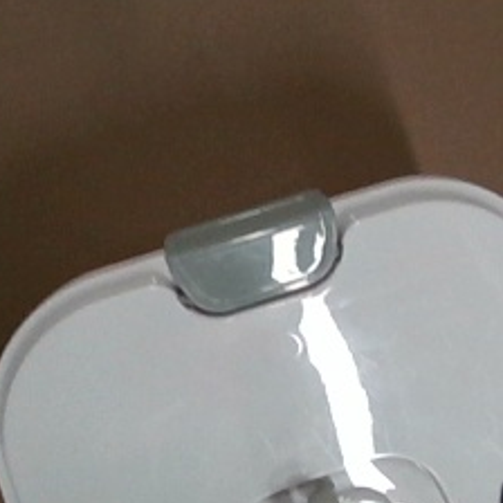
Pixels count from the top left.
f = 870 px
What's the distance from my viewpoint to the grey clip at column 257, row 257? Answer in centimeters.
32.8cm
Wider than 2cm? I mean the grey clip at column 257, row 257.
Yes
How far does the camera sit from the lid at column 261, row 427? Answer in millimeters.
341mm
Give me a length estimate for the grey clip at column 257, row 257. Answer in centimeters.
6.4cm
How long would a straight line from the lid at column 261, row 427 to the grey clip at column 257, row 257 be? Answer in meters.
0.069m
